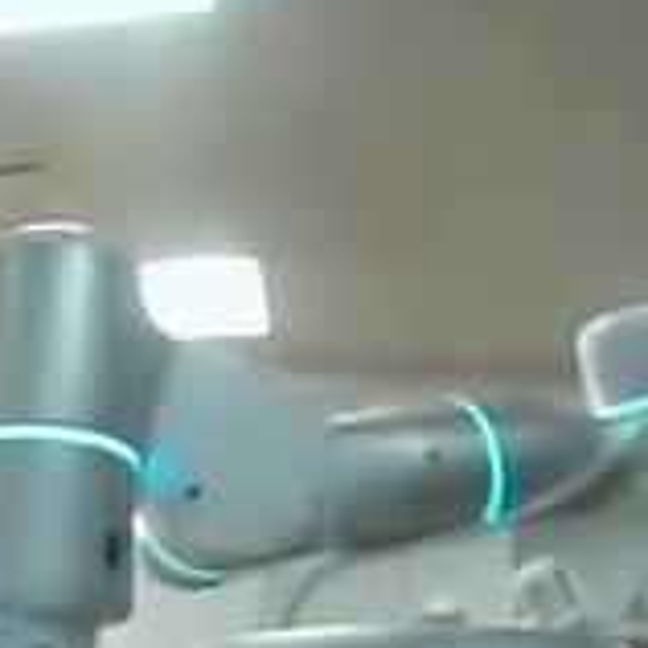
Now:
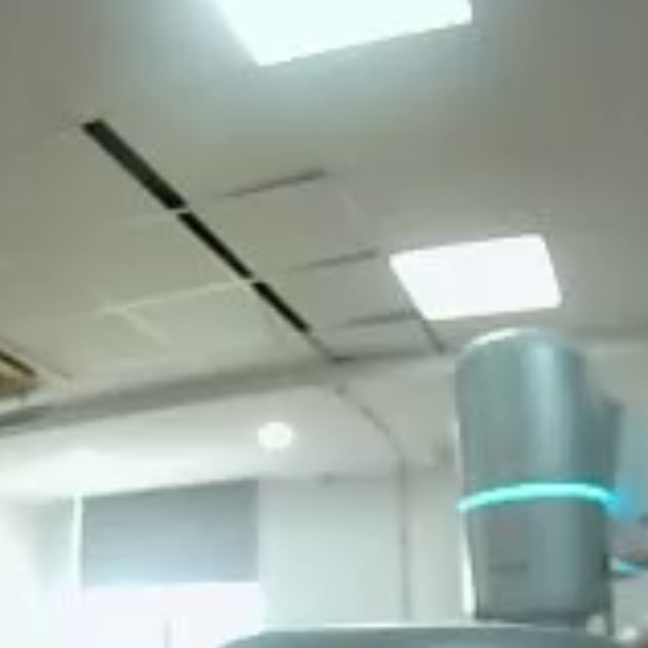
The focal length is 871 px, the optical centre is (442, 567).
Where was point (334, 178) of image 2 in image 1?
[51, 173]
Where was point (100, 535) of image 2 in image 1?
out of view
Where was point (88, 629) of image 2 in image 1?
out of view
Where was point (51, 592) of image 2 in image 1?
out of view
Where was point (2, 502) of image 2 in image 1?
out of view
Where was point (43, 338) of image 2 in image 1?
out of view
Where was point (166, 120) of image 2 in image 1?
out of view
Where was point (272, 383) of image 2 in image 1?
out of view
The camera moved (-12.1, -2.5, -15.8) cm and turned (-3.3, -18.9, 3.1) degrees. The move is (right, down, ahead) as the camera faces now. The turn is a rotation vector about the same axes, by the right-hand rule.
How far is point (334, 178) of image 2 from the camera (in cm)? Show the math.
Match in image 1: (51, 173)
Lens distortion: too large to triangulate
Depth by eye ≈ 268.8 cm
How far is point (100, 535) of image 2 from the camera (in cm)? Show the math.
Match in image 1: out of view, so can't triangulate
Depth by eye ≈ 550.2 cm
